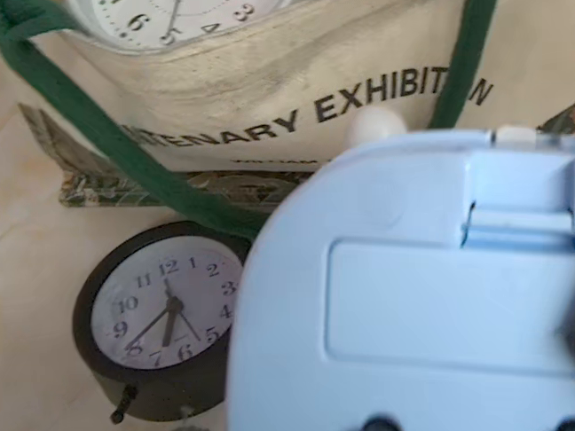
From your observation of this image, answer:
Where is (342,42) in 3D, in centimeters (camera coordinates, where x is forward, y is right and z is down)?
(23.2, 2.1, -6.3)

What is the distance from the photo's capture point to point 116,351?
13.38 inches

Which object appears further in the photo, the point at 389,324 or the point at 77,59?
the point at 77,59

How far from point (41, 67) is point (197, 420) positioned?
186mm

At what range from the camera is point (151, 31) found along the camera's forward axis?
0.284m

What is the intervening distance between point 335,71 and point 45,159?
0.281 metres

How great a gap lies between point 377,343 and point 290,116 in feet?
0.581

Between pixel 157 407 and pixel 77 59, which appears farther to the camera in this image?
pixel 157 407

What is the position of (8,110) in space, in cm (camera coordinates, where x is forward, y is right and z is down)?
(50.0, -18.3, -7.4)

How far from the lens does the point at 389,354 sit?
87 mm

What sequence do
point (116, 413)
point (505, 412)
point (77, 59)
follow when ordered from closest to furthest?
1. point (505, 412)
2. point (77, 59)
3. point (116, 413)

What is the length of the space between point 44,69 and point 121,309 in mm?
145

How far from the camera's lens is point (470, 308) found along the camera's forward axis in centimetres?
8.2

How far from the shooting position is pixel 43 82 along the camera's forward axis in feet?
0.803

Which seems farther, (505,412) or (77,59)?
(77,59)

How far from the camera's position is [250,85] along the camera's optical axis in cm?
23.6

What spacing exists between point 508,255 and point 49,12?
18.6 centimetres

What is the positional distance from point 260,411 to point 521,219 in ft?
0.147

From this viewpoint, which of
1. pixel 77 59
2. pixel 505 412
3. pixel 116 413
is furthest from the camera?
pixel 116 413

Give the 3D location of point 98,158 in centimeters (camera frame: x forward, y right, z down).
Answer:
(39.1, -9.9, -3.3)

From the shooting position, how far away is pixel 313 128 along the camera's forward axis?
0.263 metres

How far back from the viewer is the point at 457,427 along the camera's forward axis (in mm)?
83

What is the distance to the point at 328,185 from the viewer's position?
9.0cm
